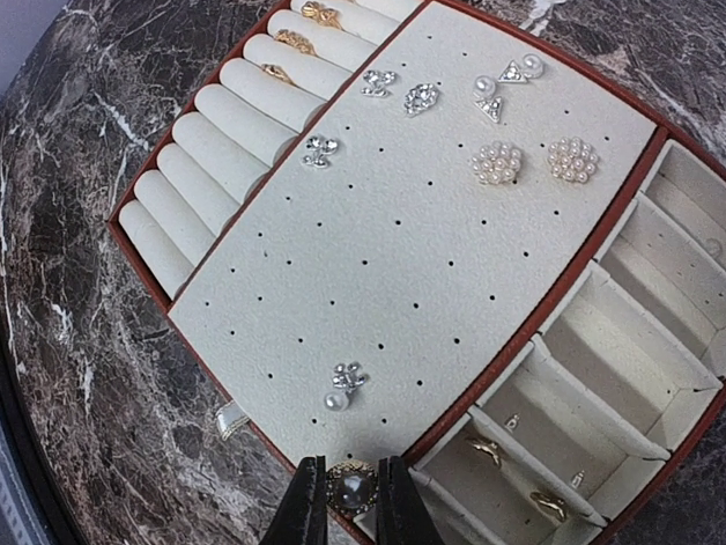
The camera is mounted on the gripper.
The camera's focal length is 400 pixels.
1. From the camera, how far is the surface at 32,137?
The camera is 9.6 in from the surface at 32,137.
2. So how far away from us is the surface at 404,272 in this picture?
Somewhere near 4.2 in.
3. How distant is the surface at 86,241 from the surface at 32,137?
The distance is about 6.7 in.
